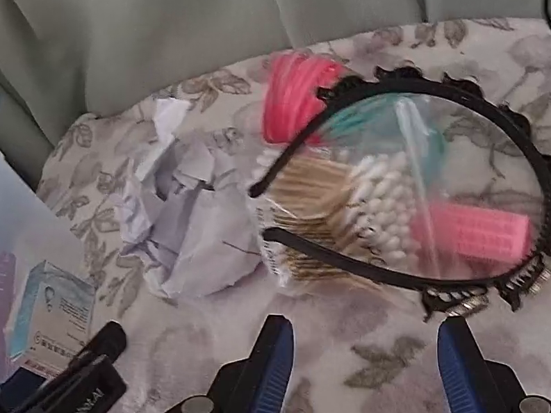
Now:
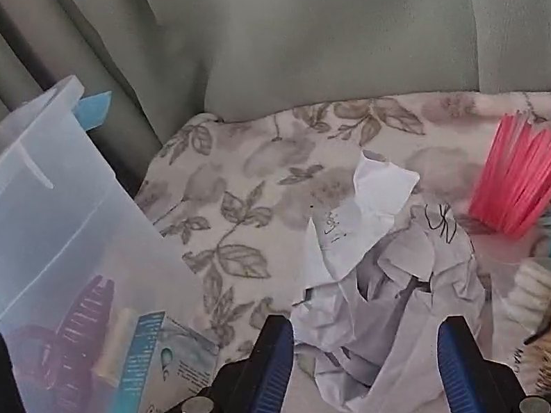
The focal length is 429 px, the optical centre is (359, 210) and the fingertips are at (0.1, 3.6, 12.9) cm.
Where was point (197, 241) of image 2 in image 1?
[80, 215]
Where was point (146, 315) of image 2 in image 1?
[35, 266]
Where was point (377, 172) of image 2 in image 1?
[167, 108]
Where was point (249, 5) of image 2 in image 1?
[105, 9]
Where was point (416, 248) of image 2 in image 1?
[200, 159]
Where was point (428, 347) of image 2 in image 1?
[215, 234]
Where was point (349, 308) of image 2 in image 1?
[141, 201]
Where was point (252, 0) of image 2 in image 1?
[107, 5]
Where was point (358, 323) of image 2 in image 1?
[150, 212]
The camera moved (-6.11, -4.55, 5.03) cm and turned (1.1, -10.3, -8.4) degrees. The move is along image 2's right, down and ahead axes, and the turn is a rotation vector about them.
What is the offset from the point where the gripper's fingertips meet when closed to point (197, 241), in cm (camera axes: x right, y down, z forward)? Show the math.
In image 1: (80, 215)
Lens distortion: too large to triangulate
Estimated depth ≈ 31.5 cm
Right of the camera ≈ -12.6 cm
Down from the camera ≈ 2.4 cm
From the fingertips = (right, down, depth) - fingertips = (-12.6, 2.4, 31.5) - (0.1, 3.6, 12.9) = (-12.7, -1.2, 18.6) cm
If I closed now, would that point be between the fingertips? no
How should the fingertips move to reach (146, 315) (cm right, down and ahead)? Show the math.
In image 1: (35, 266)
Lens distortion: too large to triangulate
Estimated depth ≈ 21.5 cm
Right of the camera ≈ -12.0 cm
Down from the camera ≈ 5.9 cm
From the fingertips = (right, down, depth) - fingertips = (-12.0, 5.9, 21.5) - (0.1, 3.6, 12.9) = (-12.1, 2.3, 8.6) cm
If I closed now, would that point be between the fingertips? no
